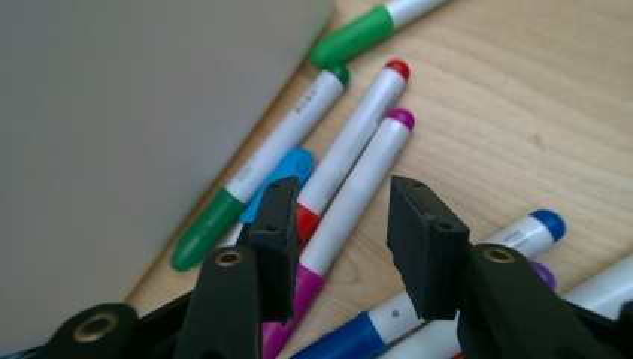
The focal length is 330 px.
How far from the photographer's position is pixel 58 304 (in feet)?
0.411

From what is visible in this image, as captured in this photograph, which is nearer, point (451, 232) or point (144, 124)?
point (451, 232)

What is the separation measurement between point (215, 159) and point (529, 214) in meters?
0.143

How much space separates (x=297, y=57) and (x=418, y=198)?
11.5 cm

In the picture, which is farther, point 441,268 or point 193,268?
point 193,268

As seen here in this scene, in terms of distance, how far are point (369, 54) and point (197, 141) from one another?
10.6cm

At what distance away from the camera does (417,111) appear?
169mm

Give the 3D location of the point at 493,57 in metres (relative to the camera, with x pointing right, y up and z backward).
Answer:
(0.093, 0.064, -0.168)

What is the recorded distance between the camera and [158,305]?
0.167 metres

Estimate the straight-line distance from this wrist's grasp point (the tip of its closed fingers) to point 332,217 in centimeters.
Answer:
3.9

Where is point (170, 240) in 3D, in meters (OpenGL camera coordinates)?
(-0.077, -0.032, -0.172)

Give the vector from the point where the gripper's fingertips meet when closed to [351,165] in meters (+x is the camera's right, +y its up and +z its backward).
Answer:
(0.008, 0.013, -0.045)

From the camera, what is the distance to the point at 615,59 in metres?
0.157

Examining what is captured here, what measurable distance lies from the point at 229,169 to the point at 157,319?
0.125 metres

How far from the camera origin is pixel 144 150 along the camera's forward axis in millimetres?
119

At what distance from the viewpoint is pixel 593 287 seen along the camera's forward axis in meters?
0.125

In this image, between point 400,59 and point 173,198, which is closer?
point 173,198

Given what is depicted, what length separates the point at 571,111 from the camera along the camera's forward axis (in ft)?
0.506

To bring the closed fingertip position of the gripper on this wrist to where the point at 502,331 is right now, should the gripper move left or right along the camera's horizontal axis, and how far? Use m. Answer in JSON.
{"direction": "right", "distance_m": 0.021}

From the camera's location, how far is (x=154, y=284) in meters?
0.171

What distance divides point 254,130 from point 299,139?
30 millimetres

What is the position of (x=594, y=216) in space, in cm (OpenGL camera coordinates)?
(12.3, -1.6, -14.1)

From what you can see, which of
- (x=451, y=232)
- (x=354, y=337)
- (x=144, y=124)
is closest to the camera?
(x=451, y=232)

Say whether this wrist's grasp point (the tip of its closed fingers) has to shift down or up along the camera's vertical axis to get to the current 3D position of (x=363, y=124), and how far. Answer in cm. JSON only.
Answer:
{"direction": "up", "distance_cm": 3.3}

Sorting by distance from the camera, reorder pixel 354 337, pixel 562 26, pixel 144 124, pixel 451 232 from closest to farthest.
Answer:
pixel 451 232 → pixel 144 124 → pixel 354 337 → pixel 562 26

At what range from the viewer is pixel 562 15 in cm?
16.7

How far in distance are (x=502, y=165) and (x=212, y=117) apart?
135 millimetres
